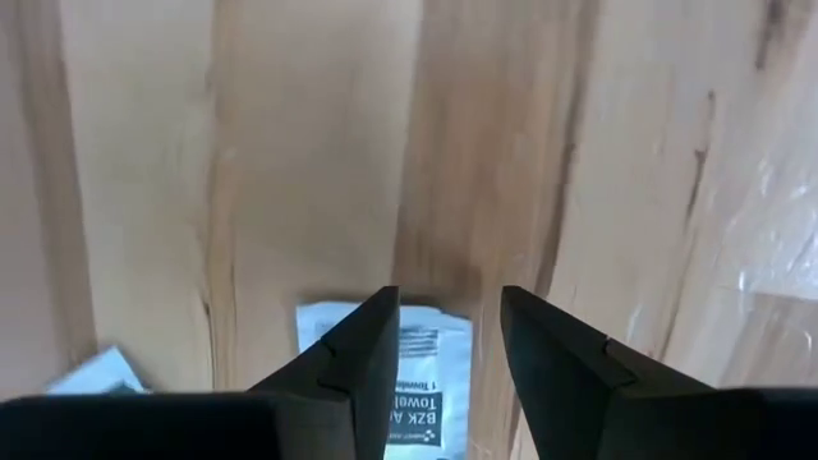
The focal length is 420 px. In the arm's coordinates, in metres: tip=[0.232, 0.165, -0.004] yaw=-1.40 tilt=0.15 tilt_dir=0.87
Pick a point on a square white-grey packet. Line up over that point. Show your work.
Square white-grey packet: pixel (430, 409)
Where the gripper would land: (457, 288)
Offset right in the image ≈ -0.007 m
Offset up in the image ≈ -0.039 m
Image right, in the arm's axes = (cos(yaw), sin(yaw)) = (cos(-1.40), sin(-1.40)) = (0.170, -0.985)
Image up, in the arm's axes = (-sin(yaw), cos(yaw)) = (0.985, 0.170)
Move = offset right * image right + offset up * image up = -0.007 * (0.170, -0.985) + (-0.039) * (0.985, 0.170) = (-0.040, 0.000) m
Goal = tip + move = (0.232, 0.165) + (-0.040, 0.000) = (0.192, 0.165) m
Distance to move = sqrt((-0.040)^2 + 0.000^2) = 0.040 m
Lined up before moving (within 0.02 m)? 0.040 >= 0.02, so no
